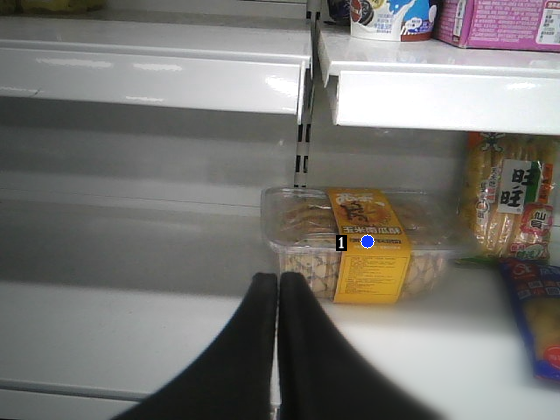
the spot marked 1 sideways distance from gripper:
right 0.097 metres
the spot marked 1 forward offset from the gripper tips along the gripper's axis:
0.309 metres
